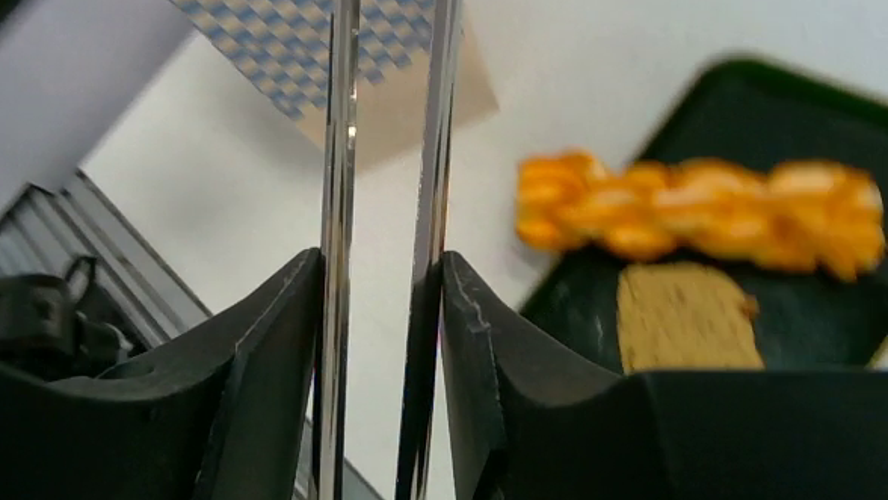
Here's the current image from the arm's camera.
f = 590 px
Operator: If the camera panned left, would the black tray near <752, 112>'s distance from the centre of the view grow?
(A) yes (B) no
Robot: A
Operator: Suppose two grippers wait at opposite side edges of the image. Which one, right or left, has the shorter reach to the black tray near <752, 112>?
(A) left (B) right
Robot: B
